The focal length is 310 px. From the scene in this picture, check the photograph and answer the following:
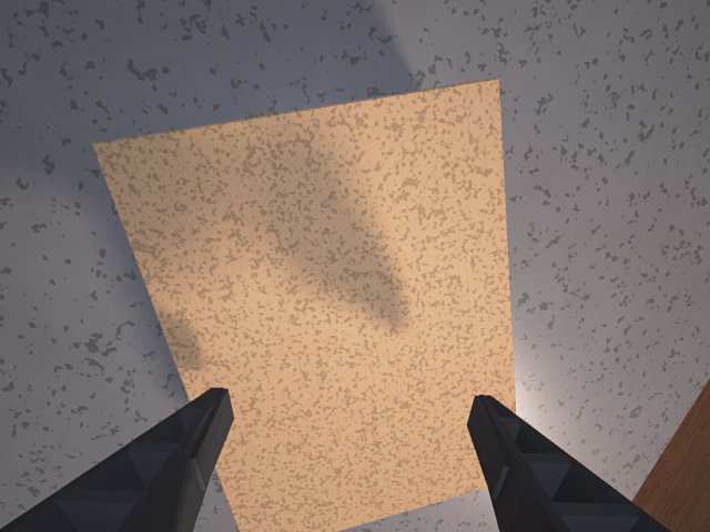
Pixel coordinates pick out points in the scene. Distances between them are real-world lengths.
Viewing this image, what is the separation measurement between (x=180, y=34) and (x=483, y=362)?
0.736ft

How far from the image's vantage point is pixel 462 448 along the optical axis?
0.164 m

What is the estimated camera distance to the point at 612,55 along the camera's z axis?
0.193 m

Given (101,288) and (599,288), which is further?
(599,288)

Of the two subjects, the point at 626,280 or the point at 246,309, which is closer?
the point at 246,309

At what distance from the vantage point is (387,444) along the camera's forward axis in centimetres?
15.6

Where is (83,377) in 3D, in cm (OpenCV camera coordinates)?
(-16.8, 6.9, 19.5)

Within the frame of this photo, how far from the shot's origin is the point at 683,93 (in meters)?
0.206

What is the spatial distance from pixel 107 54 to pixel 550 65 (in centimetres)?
24.6

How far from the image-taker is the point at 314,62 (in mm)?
171

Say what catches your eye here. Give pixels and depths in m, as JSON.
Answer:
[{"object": "box", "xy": [332, 294], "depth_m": 0.133}]

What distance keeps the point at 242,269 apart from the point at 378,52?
0.143 meters

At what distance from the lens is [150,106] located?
0.165 metres

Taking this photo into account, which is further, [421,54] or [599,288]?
[599,288]

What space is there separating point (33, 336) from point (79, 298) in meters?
0.036

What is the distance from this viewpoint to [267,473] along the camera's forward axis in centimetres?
15.0

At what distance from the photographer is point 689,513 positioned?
1.511 m

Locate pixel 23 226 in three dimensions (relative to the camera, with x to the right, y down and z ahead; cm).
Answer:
(-18.0, -2.1, 17.0)
